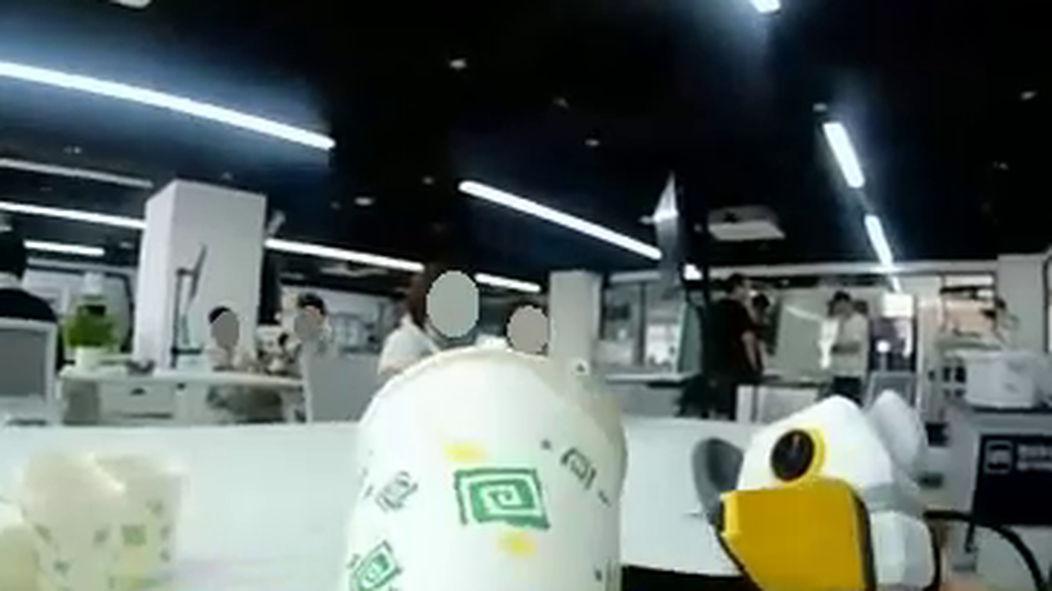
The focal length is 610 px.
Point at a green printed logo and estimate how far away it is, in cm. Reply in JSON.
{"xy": [494, 494], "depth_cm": 10.7}
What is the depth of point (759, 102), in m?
3.337
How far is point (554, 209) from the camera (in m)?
5.154
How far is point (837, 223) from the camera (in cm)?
492.9
